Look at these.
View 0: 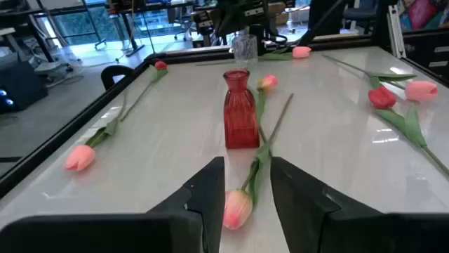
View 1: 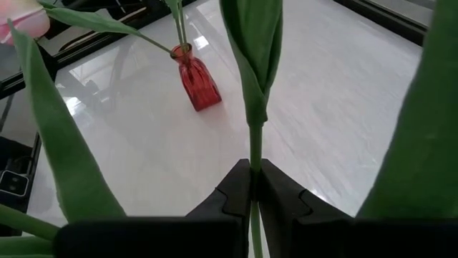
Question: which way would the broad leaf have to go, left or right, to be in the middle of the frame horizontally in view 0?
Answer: left

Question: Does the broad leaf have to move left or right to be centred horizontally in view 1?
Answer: right

